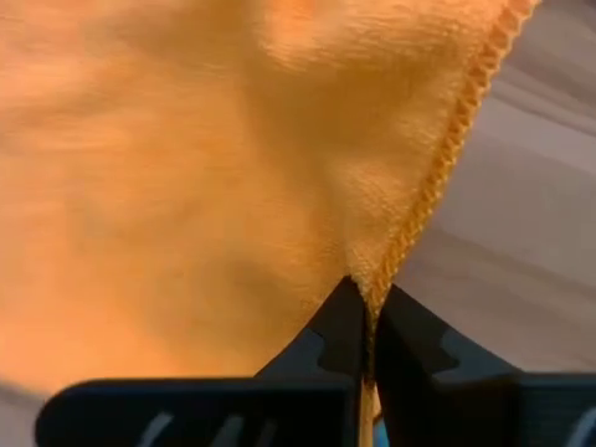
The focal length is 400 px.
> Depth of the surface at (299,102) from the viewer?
Maybe 13.0 cm.
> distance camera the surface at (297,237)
14.1 cm, roughly.
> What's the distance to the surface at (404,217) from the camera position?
Looks like 11.2 cm.
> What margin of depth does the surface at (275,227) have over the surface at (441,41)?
About 3.2 cm further away.
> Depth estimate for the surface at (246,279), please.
I'd estimate 15.0 cm.
